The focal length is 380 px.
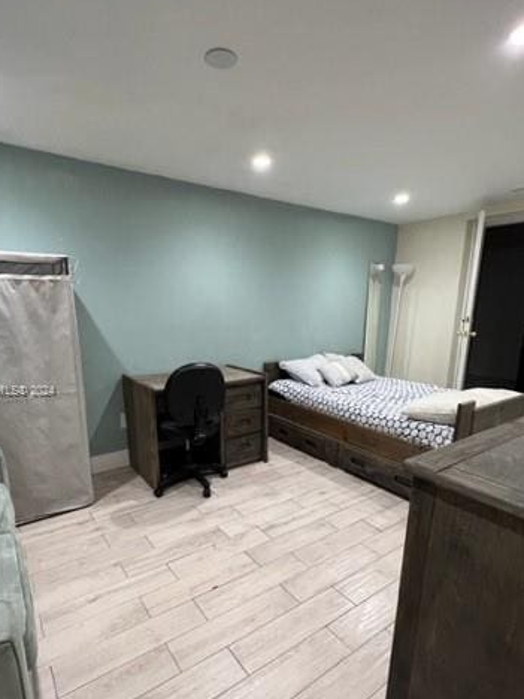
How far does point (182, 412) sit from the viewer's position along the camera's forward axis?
2.49 m

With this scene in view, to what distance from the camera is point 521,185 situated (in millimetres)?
3528

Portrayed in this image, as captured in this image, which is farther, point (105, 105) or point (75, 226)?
point (75, 226)

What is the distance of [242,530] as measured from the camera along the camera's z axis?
88.4 inches

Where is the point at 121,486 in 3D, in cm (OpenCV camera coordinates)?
(-109, 107, 277)

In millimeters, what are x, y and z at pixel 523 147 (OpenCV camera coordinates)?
(1653, -1257, 2679)

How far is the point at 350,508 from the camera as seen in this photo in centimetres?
255

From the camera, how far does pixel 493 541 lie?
0.79 m

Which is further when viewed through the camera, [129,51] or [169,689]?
[129,51]

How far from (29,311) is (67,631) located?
169 cm

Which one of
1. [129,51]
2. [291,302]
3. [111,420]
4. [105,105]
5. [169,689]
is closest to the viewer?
[169,689]

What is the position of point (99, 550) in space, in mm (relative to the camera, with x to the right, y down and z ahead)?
(-937, 1160, 2002)

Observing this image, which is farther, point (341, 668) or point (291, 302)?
point (291, 302)

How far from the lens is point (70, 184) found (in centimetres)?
274

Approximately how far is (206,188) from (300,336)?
5.83 feet

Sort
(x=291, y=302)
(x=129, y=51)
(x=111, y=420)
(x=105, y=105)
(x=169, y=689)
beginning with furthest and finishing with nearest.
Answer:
(x=291, y=302), (x=111, y=420), (x=105, y=105), (x=129, y=51), (x=169, y=689)

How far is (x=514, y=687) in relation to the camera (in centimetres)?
75

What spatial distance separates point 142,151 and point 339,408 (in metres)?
2.39

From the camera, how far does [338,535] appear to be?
7.31 ft

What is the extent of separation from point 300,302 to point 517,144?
214 centimetres

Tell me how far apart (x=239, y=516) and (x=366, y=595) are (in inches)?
37.1

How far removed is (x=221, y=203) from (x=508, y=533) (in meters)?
3.33

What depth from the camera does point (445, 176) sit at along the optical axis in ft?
10.7
